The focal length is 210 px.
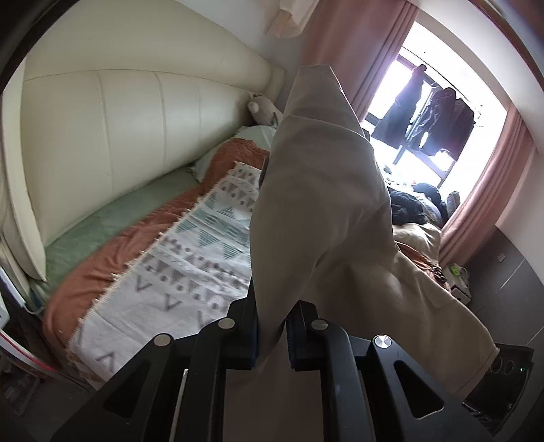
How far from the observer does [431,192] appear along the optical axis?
1.77 meters

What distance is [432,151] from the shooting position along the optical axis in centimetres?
155.6

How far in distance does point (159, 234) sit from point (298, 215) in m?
0.49

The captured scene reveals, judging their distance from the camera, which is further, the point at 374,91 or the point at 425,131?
the point at 425,131

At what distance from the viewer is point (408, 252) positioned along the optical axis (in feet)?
3.44

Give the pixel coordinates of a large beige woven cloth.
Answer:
(323, 211)

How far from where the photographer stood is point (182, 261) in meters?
0.46

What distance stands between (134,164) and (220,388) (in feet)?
1.97

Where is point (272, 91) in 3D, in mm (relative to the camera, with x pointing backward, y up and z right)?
(-1381, 1085, 15)

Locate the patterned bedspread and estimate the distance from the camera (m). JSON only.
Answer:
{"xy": [190, 258], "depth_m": 0.480}

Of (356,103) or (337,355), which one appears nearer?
(337,355)

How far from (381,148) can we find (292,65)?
1.58m

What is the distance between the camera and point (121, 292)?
0.32 m

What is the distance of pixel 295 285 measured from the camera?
3.35 inches

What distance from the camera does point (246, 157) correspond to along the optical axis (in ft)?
2.69

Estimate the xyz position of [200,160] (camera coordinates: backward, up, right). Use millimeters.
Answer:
(-809, 291, -294)

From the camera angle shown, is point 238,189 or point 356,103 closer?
point 238,189

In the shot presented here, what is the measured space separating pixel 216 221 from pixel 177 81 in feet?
1.53

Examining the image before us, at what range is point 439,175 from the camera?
2.13 m
